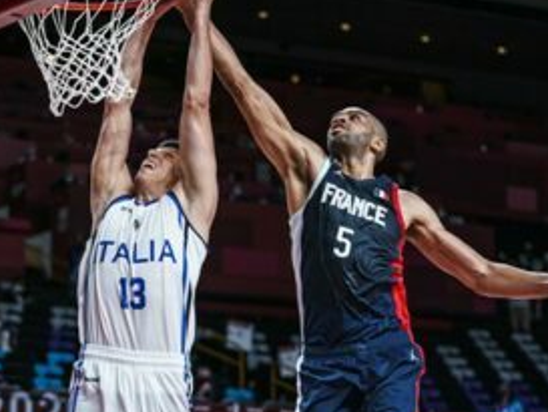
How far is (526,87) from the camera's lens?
4723 cm

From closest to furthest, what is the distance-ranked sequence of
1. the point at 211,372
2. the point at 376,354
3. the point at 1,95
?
1. the point at 376,354
2. the point at 211,372
3. the point at 1,95

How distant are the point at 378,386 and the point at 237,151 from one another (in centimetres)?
2892

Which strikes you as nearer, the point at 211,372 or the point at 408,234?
the point at 408,234

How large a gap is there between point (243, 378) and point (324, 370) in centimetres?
2168

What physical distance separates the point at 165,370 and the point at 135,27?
1746 millimetres

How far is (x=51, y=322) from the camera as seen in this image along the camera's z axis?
2903 cm

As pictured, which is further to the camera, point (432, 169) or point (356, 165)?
point (432, 169)

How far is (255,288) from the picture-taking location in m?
33.9

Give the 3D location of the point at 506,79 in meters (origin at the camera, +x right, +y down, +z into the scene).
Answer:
(5.54, -3.01, 46.90)

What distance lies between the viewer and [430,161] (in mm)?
39036

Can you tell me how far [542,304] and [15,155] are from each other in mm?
10233

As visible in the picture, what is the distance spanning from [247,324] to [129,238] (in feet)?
74.2

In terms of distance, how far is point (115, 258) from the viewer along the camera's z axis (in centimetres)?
871

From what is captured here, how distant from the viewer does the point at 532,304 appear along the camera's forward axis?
35.9 metres

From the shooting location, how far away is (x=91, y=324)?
28.6 ft

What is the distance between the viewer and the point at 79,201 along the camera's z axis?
32.5m

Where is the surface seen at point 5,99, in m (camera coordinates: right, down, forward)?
(-5.07, -2.01, 36.83)

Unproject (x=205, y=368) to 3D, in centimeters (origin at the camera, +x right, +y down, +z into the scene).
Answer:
(-103, 247, 2961)

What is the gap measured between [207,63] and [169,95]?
3135 cm

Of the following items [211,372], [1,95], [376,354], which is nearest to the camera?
[376,354]

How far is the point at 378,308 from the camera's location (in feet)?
28.2

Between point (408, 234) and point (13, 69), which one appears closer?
point (408, 234)
